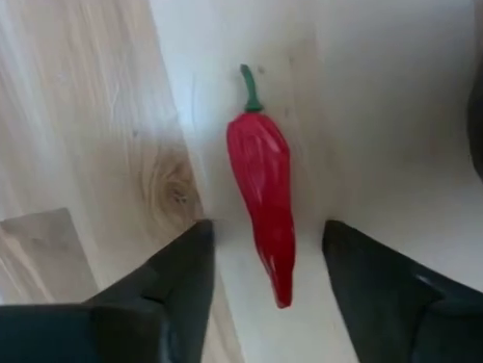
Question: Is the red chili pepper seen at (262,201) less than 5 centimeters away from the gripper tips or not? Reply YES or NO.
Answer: YES

